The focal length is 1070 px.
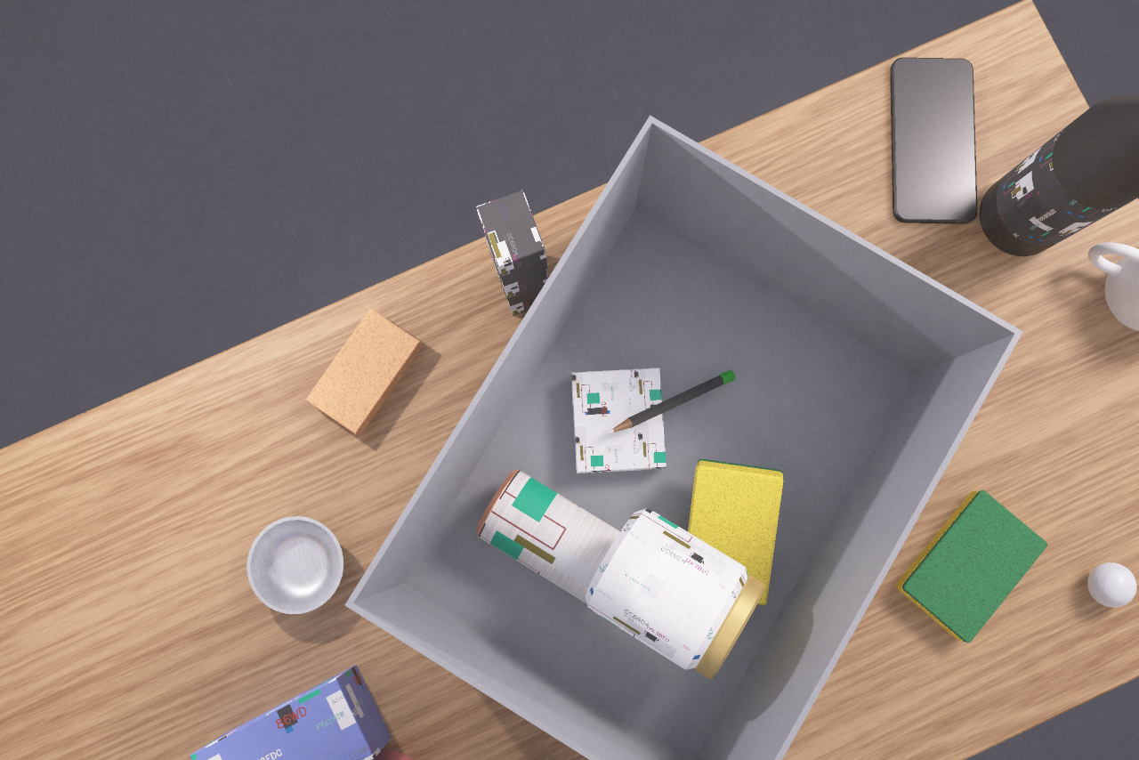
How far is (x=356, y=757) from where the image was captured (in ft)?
2.751

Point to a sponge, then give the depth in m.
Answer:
[738,513], 0.877 m

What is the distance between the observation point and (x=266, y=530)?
36.01 inches

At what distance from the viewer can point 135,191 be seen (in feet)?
5.816

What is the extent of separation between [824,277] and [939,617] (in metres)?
0.308

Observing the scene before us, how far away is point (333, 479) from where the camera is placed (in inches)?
37.23

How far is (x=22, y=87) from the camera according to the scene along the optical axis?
5.894 feet

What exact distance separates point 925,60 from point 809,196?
0.167m

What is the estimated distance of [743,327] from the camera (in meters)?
0.958

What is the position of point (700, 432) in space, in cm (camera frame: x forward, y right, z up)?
(94.6, 11.6, -4.7)

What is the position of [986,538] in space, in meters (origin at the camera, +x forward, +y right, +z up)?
(0.911, 0.356, -0.136)

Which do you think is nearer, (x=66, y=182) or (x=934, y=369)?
(x=934, y=369)

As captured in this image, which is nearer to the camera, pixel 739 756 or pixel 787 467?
pixel 739 756

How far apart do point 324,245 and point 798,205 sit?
45.76 inches

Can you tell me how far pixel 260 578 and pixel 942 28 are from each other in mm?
1473

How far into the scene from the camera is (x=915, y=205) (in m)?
0.966

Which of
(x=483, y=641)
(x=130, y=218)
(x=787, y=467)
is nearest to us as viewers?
(x=483, y=641)

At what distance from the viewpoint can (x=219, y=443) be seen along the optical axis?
0.950 m
